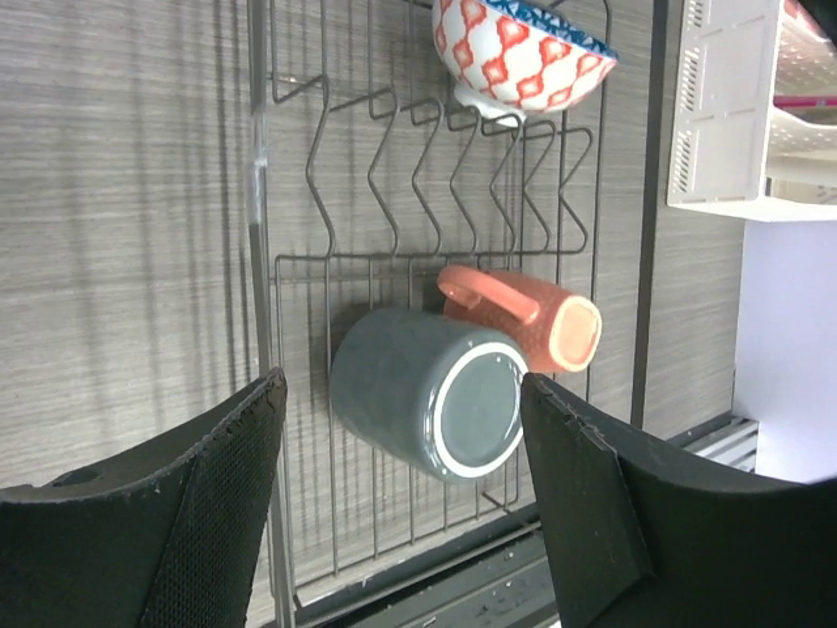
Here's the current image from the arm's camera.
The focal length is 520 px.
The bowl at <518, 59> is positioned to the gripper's right.
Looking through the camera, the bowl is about 26.0 cm away.
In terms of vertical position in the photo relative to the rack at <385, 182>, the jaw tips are further down.
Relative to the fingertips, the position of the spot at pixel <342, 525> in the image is lower.
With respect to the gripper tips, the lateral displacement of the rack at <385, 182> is 1.8 cm to the left.
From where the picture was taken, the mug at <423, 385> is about 24.4 cm away.
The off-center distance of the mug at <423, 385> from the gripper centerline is 0.5 cm to the right.
